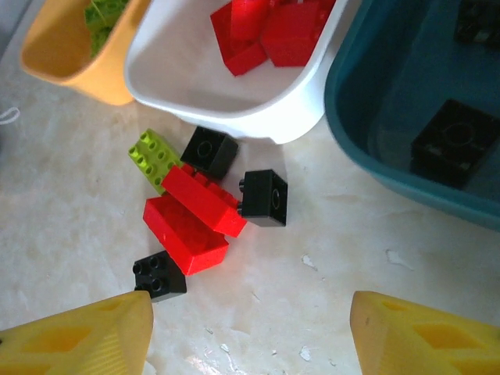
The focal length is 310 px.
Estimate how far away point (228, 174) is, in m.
0.244
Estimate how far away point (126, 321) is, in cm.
7.6
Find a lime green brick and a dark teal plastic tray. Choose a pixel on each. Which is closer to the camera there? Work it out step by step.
Lime green brick: pixel (151, 154), depth ≈ 26.2 cm
Dark teal plastic tray: pixel (400, 62), depth ≈ 20.2 cm
Depths: 20.2 < 26.2
Closer: dark teal plastic tray
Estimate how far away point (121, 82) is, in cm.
29.0
